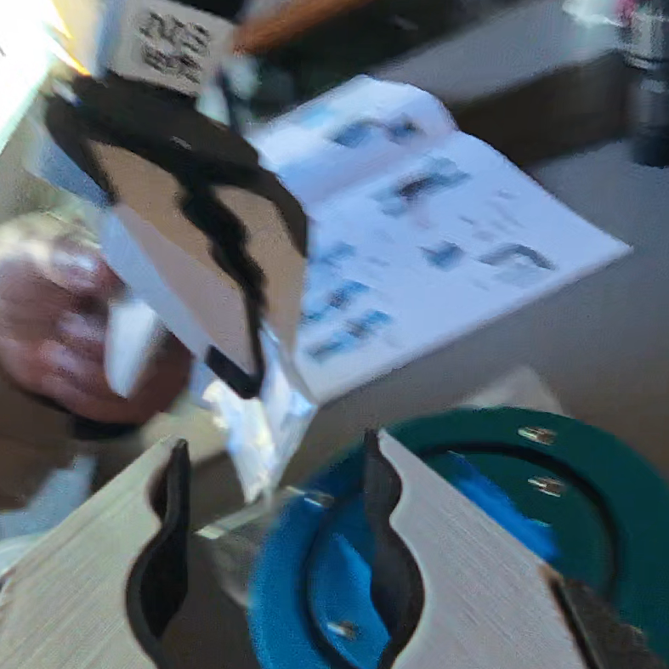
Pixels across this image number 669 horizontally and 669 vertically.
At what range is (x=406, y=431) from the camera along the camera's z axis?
0.766 feet

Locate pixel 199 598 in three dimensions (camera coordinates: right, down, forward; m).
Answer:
(-0.064, 0.124, 0.298)

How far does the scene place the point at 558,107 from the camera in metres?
0.556

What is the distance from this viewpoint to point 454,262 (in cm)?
44.7

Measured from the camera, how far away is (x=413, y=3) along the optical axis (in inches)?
44.52

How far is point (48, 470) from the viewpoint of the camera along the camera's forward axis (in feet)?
1.180

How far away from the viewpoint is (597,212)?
0.438 metres

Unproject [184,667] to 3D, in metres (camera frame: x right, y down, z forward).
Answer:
(-0.066, 0.145, 0.269)

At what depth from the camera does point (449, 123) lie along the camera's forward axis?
0.577 metres

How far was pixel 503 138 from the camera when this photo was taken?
548 mm

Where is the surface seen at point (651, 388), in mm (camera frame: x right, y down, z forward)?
(138, 28, 315)

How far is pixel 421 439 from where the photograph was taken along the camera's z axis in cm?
22.7
